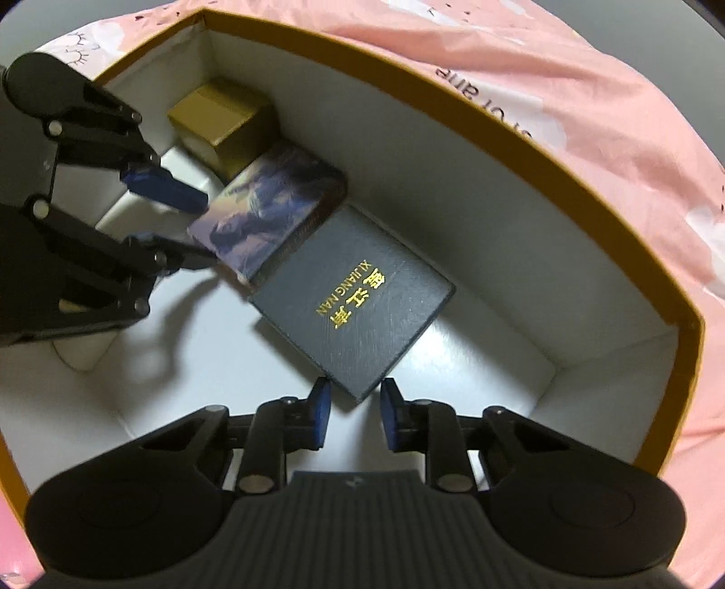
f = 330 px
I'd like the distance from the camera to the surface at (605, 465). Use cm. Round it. Looks like 5 cm.
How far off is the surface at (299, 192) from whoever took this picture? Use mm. About 187 mm from the camera.
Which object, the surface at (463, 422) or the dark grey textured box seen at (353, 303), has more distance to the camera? The more distant is the dark grey textured box seen at (353, 303).
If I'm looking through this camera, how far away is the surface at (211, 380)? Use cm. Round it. Maybe 17 cm.
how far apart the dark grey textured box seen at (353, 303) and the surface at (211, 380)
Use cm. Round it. About 10 cm, straight-line.
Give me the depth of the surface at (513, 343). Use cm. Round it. 18 cm or so.
